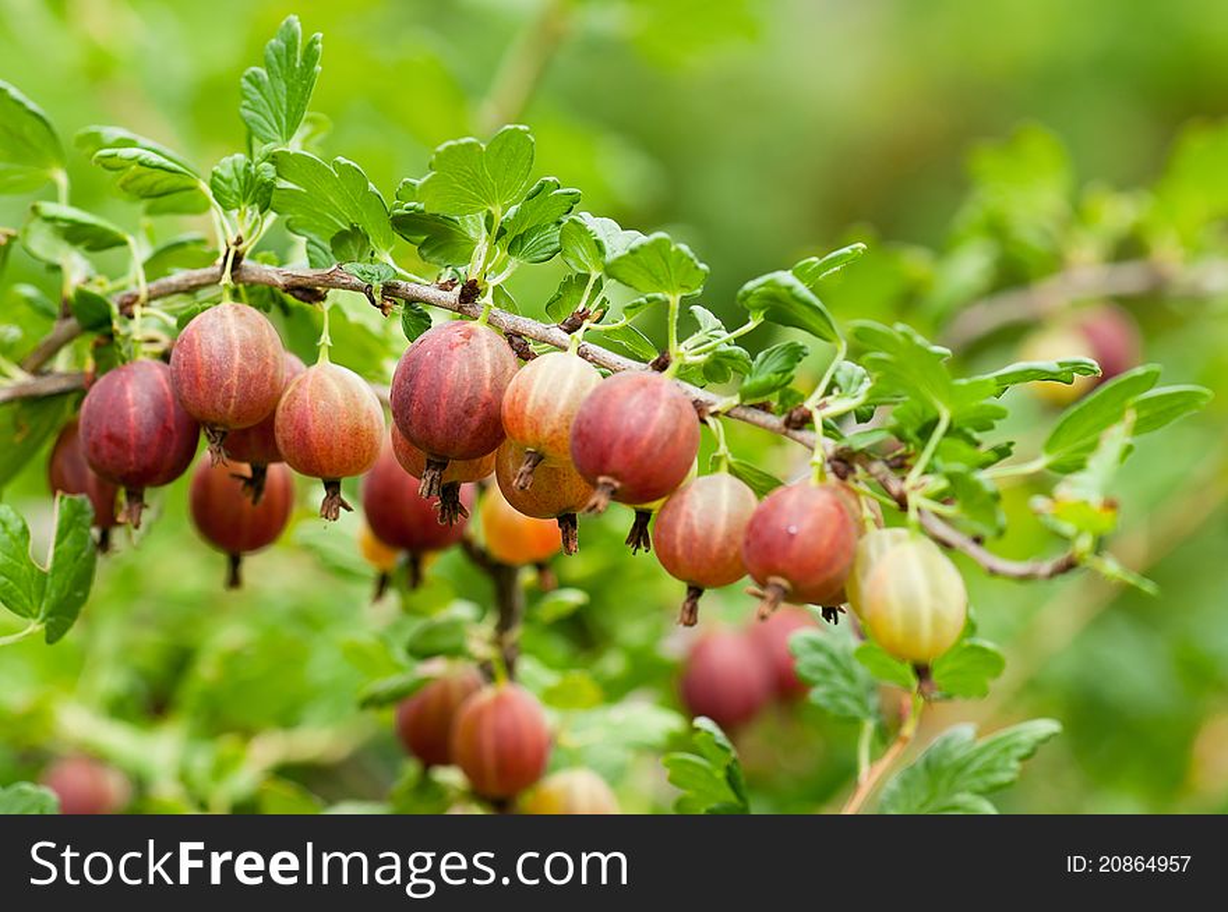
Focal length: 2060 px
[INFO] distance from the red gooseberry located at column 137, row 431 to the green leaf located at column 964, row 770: 15.0cm
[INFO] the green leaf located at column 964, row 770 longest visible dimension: 3.4cm
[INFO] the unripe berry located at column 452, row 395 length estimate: 2.5cm
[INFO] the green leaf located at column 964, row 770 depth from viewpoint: 35.1cm
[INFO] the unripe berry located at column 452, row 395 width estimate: 1.5cm
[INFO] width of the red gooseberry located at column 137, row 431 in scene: 1.8cm
